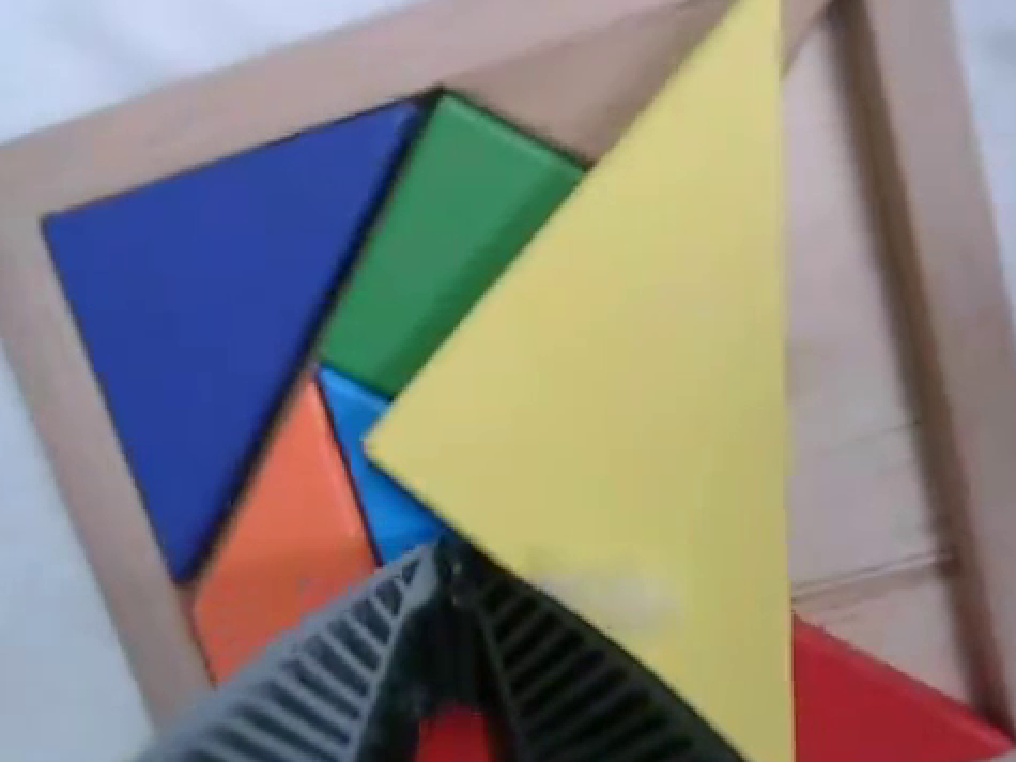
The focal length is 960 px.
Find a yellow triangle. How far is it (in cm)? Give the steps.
Location: (593, 429)
Edges: (406, 389), (784, 381)
Span in the image = √((784 - 406)² + (389 - 381)²) = 378 px
Physical span ≈ 4.8 cm
Distance = focal length · physical span / span in the image = 960 · 4.8 / 378 = 12.2 cm
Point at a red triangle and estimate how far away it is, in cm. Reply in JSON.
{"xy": [873, 728], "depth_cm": 13.4}
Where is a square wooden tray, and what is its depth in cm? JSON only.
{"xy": [925, 557], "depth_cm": 13.3}
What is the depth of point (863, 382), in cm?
12.9
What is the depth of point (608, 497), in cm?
12.6
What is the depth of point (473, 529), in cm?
12.6
